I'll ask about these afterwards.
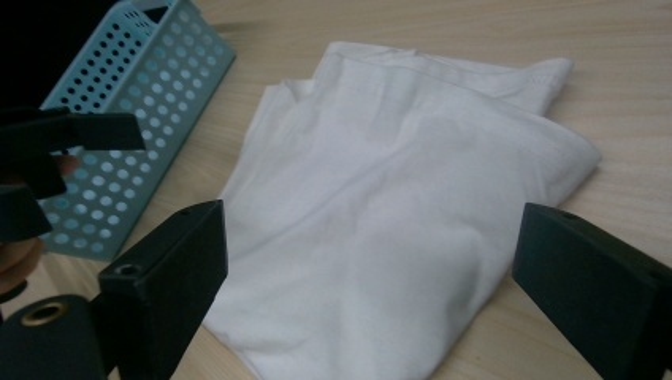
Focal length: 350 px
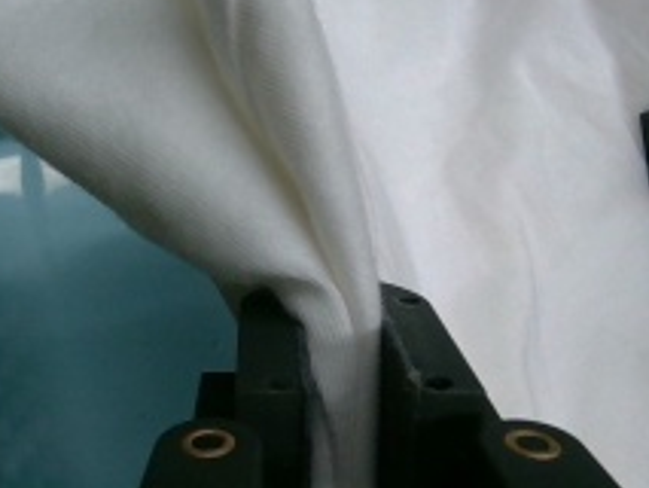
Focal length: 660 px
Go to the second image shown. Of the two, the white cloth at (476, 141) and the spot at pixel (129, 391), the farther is the spot at pixel (129, 391).
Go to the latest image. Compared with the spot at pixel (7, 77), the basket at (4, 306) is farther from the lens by 0.16 metres.
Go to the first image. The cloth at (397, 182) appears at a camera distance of 0.19 metres.
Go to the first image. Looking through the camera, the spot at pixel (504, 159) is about 0.16 metres away.
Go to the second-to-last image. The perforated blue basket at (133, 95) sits 0.33 metres from the camera.
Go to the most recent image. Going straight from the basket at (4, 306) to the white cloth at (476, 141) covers 0.18 metres.
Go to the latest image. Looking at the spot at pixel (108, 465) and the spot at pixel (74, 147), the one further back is the spot at pixel (108, 465).
